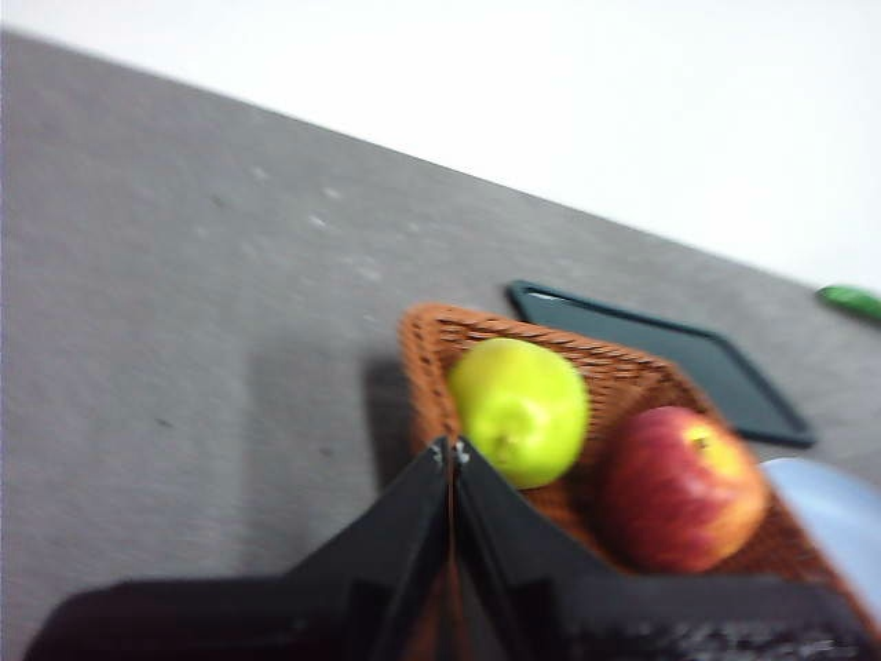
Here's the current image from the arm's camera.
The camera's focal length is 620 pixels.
Horizontally in the camera view, the space between the apple located at (680, 486) and the green fruit located at (521, 411) lies on which side of the green fruit located at (521, 411), left or right?
=> right
To start with the rightmost of the two items in the image, which should the arm pick up, the apple located at (680, 486) or the green fruit located at (521, 411)?
=> the apple
